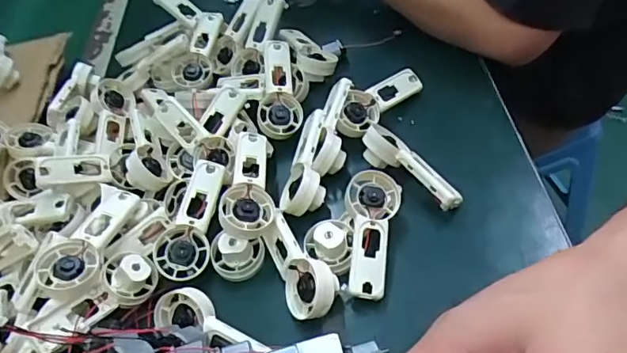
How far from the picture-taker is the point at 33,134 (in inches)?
18.22

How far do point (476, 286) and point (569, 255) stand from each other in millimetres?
129

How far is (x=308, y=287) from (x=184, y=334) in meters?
0.083

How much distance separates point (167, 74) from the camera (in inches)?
20.32

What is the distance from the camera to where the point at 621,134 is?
1267 mm

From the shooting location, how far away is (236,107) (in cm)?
43.5

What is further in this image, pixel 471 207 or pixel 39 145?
pixel 39 145

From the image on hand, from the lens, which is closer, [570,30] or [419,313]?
[419,313]

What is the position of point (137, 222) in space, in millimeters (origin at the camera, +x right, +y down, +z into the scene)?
(-138, 36, 393)

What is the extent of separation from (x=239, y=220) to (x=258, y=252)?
30mm

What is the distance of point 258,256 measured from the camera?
368mm

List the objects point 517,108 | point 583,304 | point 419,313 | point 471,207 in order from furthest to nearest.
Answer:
point 517,108, point 471,207, point 419,313, point 583,304

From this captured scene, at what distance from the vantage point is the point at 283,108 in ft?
1.457

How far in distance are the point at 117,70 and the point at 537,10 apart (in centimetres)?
41.9

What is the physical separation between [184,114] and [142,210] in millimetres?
86

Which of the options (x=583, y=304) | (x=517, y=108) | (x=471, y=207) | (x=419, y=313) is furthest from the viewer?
(x=517, y=108)

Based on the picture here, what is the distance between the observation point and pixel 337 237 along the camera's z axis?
0.353 m

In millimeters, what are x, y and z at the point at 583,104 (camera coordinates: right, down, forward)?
(359, -96, 666)

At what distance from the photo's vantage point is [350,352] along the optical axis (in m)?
0.306

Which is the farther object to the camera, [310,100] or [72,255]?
[310,100]

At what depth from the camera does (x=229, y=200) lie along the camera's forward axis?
36.8 cm

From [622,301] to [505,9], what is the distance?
0.309m

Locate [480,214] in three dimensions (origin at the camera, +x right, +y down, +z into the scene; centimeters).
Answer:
(12.6, 2.9, 37.5)
